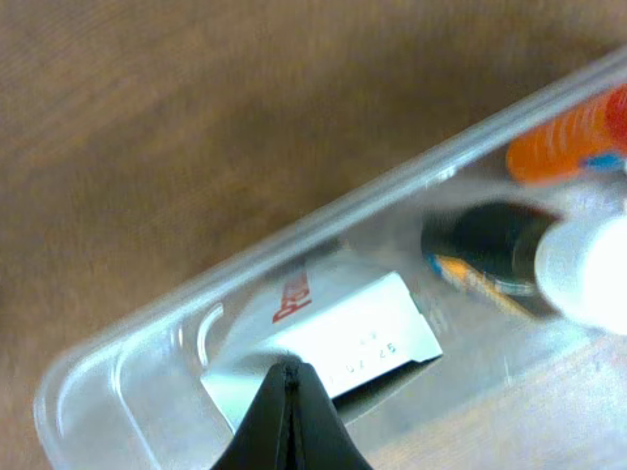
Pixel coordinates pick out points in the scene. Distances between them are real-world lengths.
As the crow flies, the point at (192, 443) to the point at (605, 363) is 22.0 cm.
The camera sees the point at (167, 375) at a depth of 22.1 cm.
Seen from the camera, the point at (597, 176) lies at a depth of 22.1 cm.
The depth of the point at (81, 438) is 22.0 cm.
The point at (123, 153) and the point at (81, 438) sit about 15.4 cm from each other.
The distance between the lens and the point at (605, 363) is 22.3 cm.
